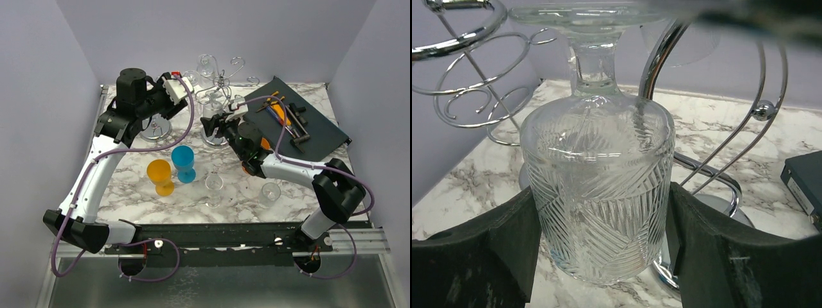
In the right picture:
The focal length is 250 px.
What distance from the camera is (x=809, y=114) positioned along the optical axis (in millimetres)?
438

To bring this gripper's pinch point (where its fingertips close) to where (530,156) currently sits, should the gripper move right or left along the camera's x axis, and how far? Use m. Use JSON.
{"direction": "left", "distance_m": 0.027}

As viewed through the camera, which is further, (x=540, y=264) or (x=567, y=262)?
(x=540, y=264)

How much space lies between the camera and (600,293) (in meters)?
0.325

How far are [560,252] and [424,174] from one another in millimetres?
613

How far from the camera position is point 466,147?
2.074ft

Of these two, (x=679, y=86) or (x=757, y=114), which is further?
(x=679, y=86)

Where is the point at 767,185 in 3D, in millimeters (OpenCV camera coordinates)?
(221, 43, 370)

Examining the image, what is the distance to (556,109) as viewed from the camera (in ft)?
0.321

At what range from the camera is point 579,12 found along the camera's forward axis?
76mm

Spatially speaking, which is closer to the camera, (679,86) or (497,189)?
(497,189)

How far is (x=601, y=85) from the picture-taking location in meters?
0.094

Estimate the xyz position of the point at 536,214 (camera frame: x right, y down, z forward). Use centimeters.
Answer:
(-4.1, 2.9, 12.4)

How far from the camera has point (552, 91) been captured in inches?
27.19

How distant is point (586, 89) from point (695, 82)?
1.627 ft

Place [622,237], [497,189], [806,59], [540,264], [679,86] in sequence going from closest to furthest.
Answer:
[622,237]
[540,264]
[806,59]
[497,189]
[679,86]

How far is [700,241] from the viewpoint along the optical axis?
0.093 meters

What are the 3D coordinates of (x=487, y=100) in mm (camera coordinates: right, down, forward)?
(-344, -145, 654)

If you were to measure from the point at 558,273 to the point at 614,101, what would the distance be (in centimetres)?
33.0

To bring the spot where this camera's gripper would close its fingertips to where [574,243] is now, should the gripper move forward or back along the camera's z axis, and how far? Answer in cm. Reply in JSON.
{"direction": "back", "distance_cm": 4.4}

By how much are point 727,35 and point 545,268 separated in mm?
487

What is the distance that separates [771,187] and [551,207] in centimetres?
36.6

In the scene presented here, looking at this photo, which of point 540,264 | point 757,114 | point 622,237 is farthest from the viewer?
point 540,264

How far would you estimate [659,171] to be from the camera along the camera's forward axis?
0.321ft

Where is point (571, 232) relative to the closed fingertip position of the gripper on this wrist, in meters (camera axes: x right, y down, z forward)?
(-0.014, 0.012, -0.047)

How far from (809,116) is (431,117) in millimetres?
764

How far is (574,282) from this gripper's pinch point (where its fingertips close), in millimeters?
251
